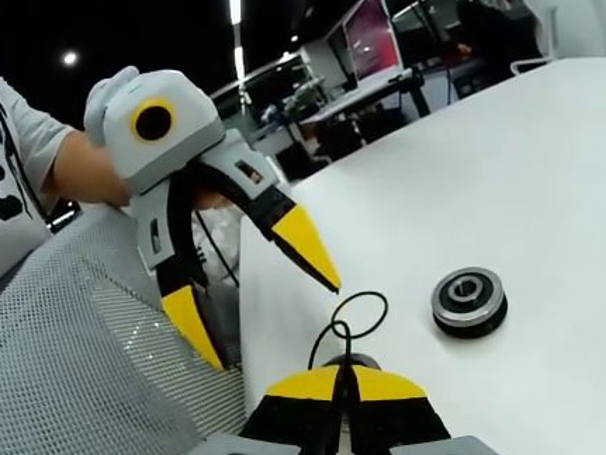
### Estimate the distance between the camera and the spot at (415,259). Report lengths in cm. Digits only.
21.9

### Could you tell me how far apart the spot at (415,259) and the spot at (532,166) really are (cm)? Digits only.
16.6

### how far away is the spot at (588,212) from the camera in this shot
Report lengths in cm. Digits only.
14.1

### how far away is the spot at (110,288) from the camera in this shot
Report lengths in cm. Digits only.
21.2

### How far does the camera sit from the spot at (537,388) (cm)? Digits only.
8.8

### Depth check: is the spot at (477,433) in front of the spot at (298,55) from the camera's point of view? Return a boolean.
True

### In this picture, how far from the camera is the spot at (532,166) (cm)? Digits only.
22.9

